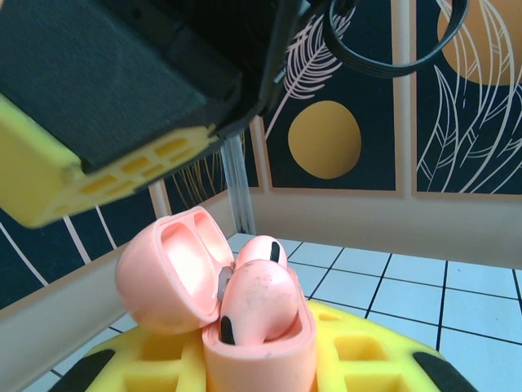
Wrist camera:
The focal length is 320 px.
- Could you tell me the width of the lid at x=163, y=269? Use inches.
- 0.9 inches
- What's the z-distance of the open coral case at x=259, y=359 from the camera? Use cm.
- 5.3 centimetres
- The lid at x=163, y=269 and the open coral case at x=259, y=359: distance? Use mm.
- 24 millimetres
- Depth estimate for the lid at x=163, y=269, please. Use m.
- 0.060 metres
